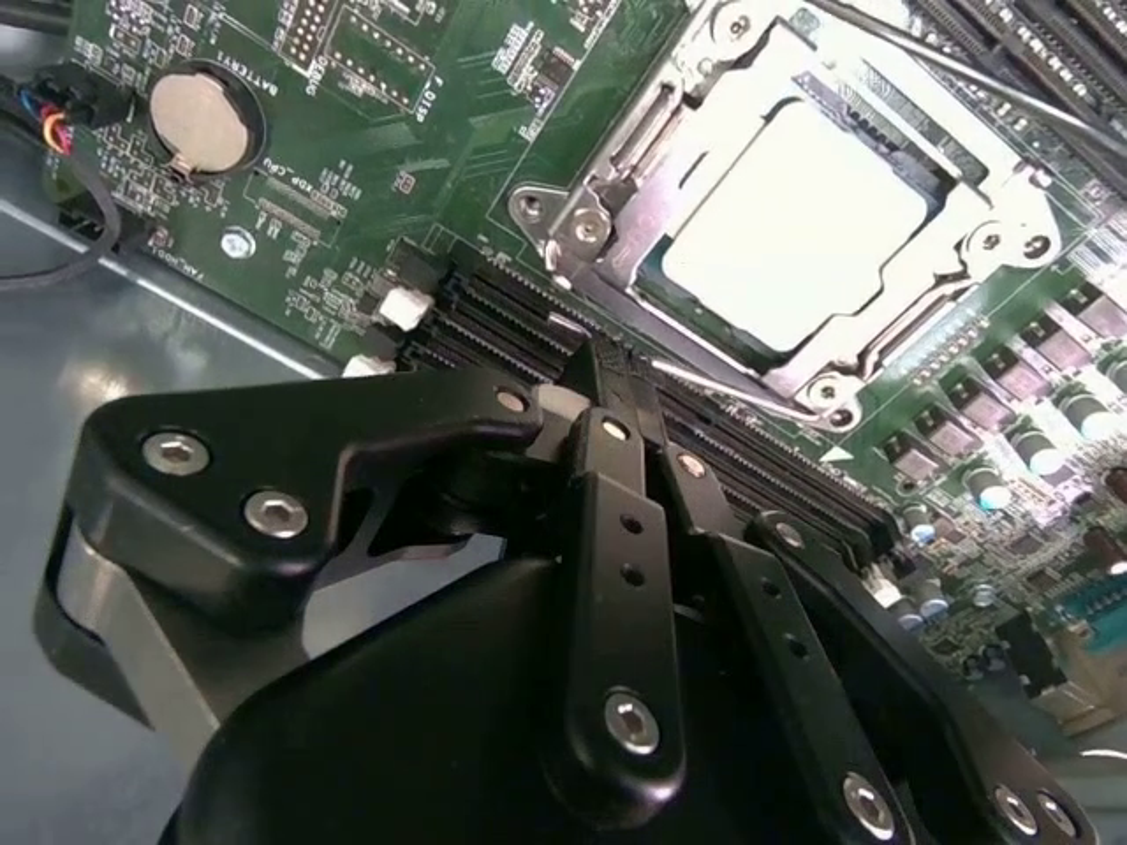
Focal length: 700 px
lens-to-cpu cover seen at (608, 169) distance - 14.1 centimetres.
closer: the coin battery seen at (203, 111) or the thin metal locking lever seen at (738, 391) - The coin battery.
line length the cpu cover seen at (608, 169) to the coin battery seen at (203, 111) - 8.3 centimetres.
the coin battery seen at (203, 111) measured width - 2.3 centimetres.
